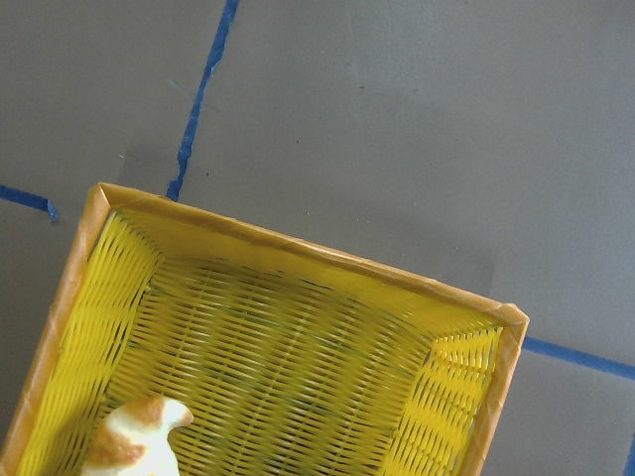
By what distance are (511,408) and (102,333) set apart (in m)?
0.309

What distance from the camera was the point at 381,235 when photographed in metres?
0.358

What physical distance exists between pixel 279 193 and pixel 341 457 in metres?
0.205

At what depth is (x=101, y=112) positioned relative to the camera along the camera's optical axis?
354mm

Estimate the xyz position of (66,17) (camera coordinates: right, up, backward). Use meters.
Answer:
(-0.196, 0.170, -0.355)

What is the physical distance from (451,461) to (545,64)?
12.02 inches

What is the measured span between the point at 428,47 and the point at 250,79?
5.59 inches

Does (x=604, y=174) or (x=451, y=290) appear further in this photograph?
(x=604, y=174)

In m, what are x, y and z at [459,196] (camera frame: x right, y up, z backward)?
(0.111, 0.031, -0.360)

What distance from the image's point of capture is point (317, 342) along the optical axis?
345 mm

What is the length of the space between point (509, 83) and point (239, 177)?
8.86 inches

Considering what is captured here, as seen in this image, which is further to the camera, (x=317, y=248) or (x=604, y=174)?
(x=604, y=174)

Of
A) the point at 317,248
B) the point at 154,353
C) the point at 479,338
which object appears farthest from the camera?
the point at 154,353

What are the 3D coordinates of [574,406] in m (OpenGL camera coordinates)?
(0.200, -0.133, -0.357)

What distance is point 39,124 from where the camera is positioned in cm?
35.2

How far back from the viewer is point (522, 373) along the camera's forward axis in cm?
35.7

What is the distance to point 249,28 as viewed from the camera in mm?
359

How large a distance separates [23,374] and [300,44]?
0.330m

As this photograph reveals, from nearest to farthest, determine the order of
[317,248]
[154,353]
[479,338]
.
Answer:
[317,248], [479,338], [154,353]

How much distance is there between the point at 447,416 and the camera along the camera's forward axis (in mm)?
315

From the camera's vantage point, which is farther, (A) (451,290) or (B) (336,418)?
(B) (336,418)

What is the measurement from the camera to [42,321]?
34.8cm

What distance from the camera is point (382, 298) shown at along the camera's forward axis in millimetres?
326
